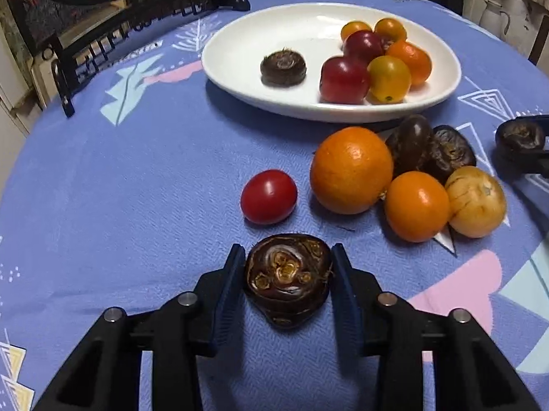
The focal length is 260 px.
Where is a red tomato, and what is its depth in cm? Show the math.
Pixel: (268, 197)
Edge pixels: (240, 205), (297, 189)
Apparent size = sqrt((297 - 240)^2 + (205 - 189)^2) = 59 px
Physical size: about 3.1 cm
Distance from the camera = focal length * physical size / apparent size = 260 * 3.1 / 59 = 13.7 cm
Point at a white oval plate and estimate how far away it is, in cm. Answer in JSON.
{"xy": [248, 39], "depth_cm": 26.0}
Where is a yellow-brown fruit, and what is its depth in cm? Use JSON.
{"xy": [476, 201], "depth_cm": 10.4}
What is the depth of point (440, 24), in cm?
31.0
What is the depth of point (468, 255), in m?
0.118
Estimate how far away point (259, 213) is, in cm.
13.0
